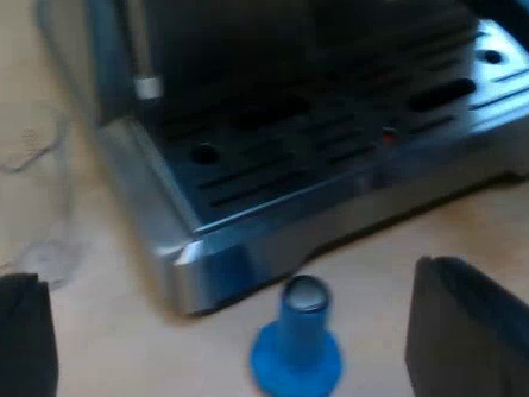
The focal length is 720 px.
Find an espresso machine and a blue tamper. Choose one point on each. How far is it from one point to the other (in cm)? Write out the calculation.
Espresso machine: pixel (297, 33), depth ≈ 49.8 cm
Blue tamper: pixel (297, 348), depth ≈ 36.7 cm
Offset in the image plane ≈ 18.4 cm
Depth offset = 49.8 - 36.7 = 13.1 cm
Straight-line distance = √(offset in the image plane² + depth offset²) = √(18.4² + 13.1²) = 22.6 cm
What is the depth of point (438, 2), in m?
0.540
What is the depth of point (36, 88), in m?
0.589
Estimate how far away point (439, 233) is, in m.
0.471
